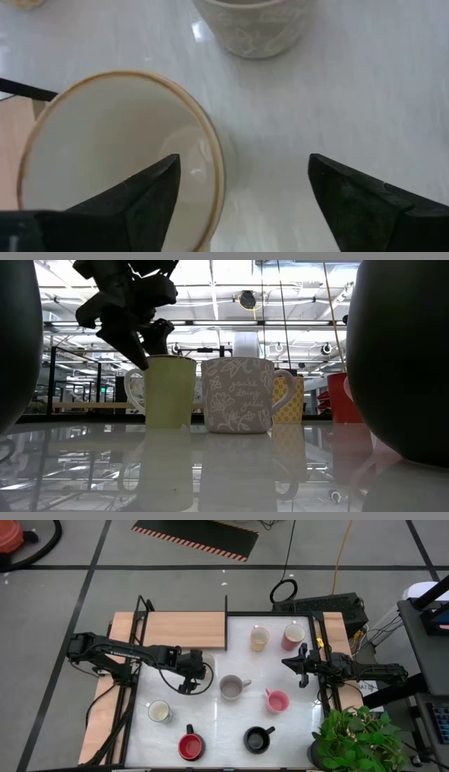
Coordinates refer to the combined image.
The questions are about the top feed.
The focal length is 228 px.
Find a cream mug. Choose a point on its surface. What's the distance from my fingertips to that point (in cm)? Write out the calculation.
Where the fingertips would meet: pixel (247, 167), depth ≈ 11.0 cm
Cream mug: pixel (105, 140), depth ≈ 14.2 cm
Ahead = object depth - fingertip depth = 14.2 - 11.0 = 3.2 cm
Right of the fingertips ≈ -8.6 cm
Down from the fingertips ≈ -1.1 cm
Straight-line distance = √(ahead² + right² + down²) = √(3.2² + (-8.6)² + (-1.1)²) = 9.2 cm
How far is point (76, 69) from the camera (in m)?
0.238
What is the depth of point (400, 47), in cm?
18.7
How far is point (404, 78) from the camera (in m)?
0.184
